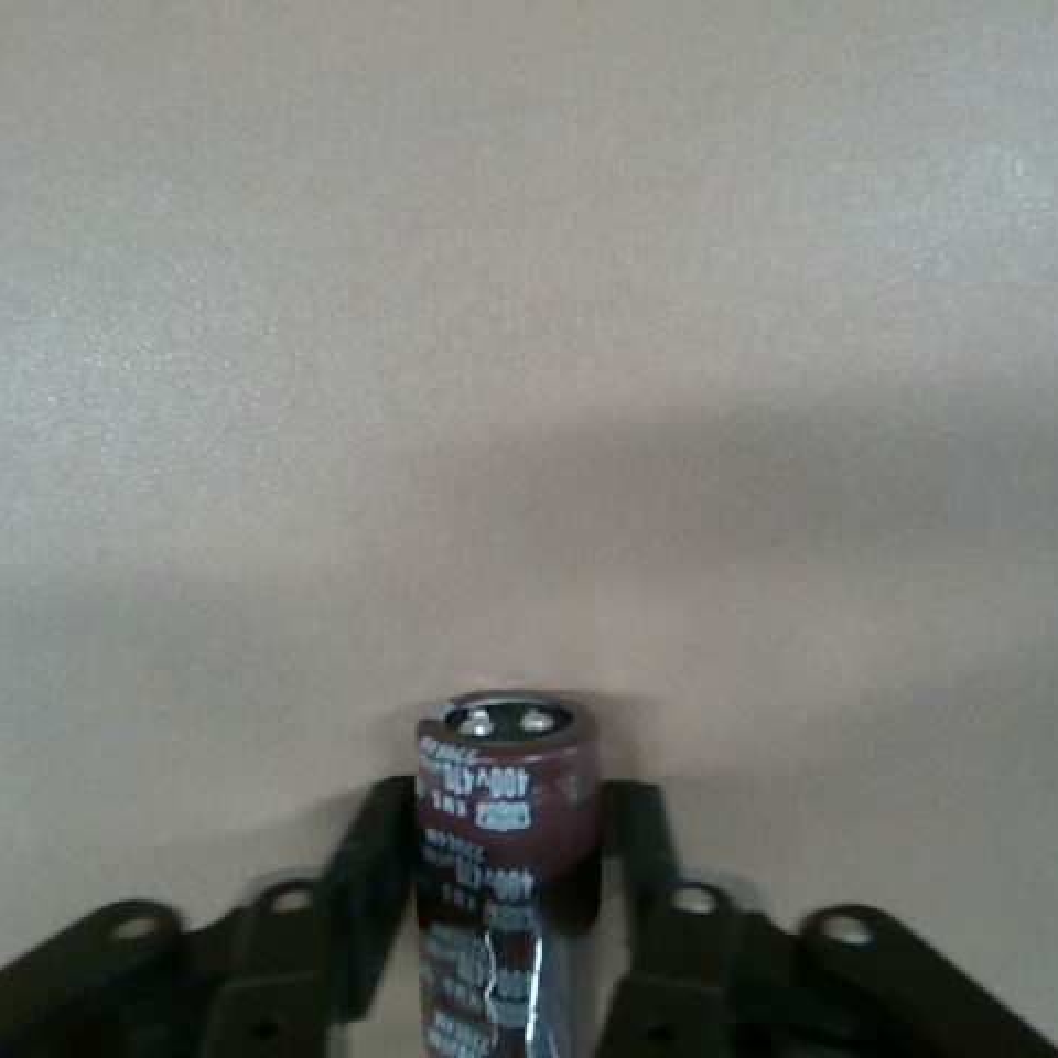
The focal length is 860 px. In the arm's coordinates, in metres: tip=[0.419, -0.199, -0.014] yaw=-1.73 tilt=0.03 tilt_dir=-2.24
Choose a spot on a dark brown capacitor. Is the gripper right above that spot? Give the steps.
Dark brown capacitor: at (501, 851)
Spot straight below the gripper: (513, 861)
Gap right in the picture ≈ 0.000 m
Gap up in the picture ≈ 0.017 m
Picture right, in the arm's axes = (cos(yaw), sin(yaw)) = (cos(-1.73), sin(-1.73)) = (-0.159, -0.987)
Picture up, in the arm's axes = (-sin(yaw), cos(yaw)) = (0.987, -0.159)
Move = gap right × picture right + gap up × picture up = 0.000 × (-0.159, -0.987) + 0.017 × (0.987, -0.159) = (0.017, -0.003) m
Target = tip + move = (0.419, -0.199) + (0.017, -0.003) = (0.436, -0.202) m
Distance to move = √(0.017² + (-0.003)²) = 0.017 m
Lined up (within 0.02 m)? 0.017 < 0.02, so yes
